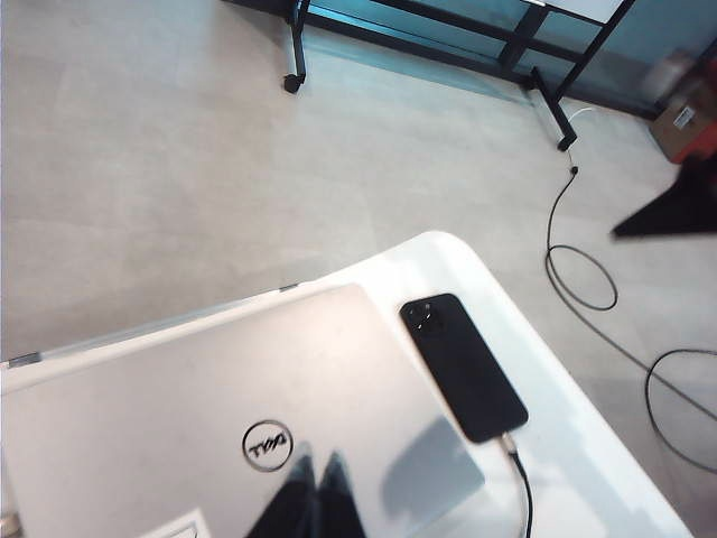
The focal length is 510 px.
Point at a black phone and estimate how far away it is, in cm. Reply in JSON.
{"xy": [462, 365], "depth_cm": 53.0}
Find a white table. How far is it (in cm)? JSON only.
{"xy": [582, 472], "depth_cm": 51.6}
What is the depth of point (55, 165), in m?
1.316
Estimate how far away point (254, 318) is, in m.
0.462
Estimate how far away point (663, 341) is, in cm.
177.7
